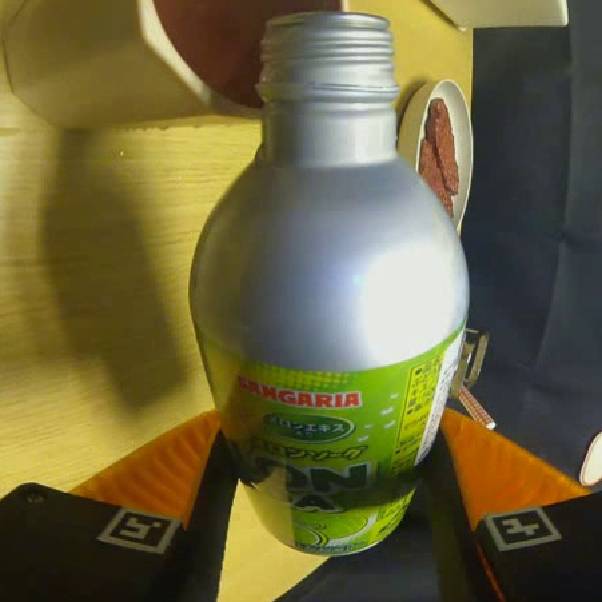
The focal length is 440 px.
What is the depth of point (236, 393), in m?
0.088
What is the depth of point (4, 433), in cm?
14.0
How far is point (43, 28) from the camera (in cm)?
11.1
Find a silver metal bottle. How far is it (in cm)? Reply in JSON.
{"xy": [329, 276], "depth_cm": 7.5}
